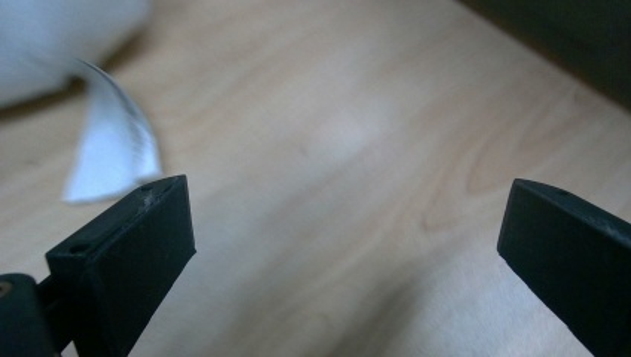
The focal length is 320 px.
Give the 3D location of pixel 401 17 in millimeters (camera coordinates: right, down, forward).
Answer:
(54, -102, 202)

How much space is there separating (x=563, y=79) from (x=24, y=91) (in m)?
0.291

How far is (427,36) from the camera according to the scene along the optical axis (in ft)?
0.636

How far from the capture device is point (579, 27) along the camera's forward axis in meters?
0.199

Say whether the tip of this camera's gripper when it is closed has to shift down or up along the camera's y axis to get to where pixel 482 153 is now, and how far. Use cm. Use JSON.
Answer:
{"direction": "up", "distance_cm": 1.9}

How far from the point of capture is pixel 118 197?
14.0cm

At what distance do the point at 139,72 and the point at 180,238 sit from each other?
0.445 ft

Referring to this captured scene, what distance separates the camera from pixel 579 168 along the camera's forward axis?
0.152 metres

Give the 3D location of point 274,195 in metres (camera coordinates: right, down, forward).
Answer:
(-0.018, 0.007, 0.142)

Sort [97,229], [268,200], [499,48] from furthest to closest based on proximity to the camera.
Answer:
[499,48], [268,200], [97,229]

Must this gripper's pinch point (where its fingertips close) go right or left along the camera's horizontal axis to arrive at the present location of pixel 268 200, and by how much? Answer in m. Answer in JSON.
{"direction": "left", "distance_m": 0.030}

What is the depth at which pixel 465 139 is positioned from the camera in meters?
0.159

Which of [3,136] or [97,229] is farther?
[3,136]

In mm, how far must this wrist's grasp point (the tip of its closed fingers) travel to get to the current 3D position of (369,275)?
36

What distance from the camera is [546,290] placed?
0.074 meters

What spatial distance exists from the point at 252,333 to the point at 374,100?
0.403ft

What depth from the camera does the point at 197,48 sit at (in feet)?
0.607

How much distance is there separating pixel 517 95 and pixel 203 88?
0.168m

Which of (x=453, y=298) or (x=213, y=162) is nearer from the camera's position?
(x=453, y=298)

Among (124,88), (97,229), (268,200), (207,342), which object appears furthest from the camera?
(124,88)

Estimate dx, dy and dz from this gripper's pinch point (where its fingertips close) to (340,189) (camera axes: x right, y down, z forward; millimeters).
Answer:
(1, -3, 31)

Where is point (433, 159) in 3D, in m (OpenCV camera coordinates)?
(0.056, -0.009, 0.153)

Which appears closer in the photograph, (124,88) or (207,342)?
(207,342)

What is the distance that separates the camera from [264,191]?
0.143 metres

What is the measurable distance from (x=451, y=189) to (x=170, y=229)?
0.388ft

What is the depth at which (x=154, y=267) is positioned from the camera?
0.071 m

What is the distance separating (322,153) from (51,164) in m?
0.125
